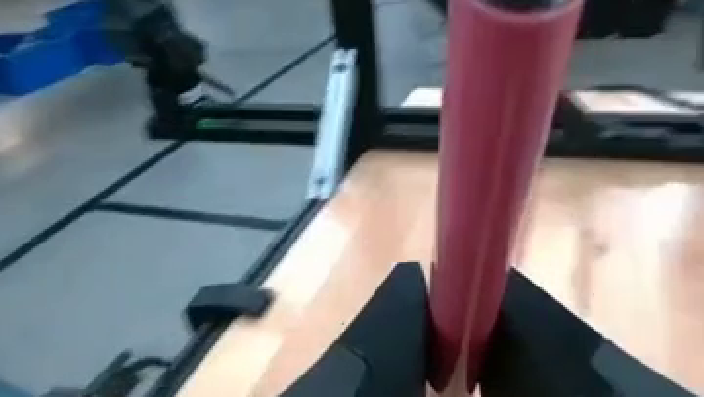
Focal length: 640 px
- distance from camera to the spot at pixel x=366, y=175, in meters?
= 0.590
- Guess how far the spot at pixel x=683, y=276 is from the lens. Use meters.
= 0.406
- camera to the spot at pixel x=38, y=245 distance pls
Use meters.
= 2.226
- Which one is farther, camera-wise: the spot at pixel x=26, y=169 or the spot at pixel x=10, y=370?
= spot at pixel x=26, y=169
- What is the distance between the spot at pixel x=397, y=315 and the spot at pixel x=366, y=175, measured point to point, in meters?
= 0.509
- How far off is the spot at pixel x=349, y=126 from whoever took this picture, in meters?
= 0.620
- Depth estimate for the spot at pixel x=397, y=315, please. Use meters.
= 0.082
- From the spot at pixel x=26, y=169, how far is the spot at pixel x=683, y=276, in meters?
= 3.022
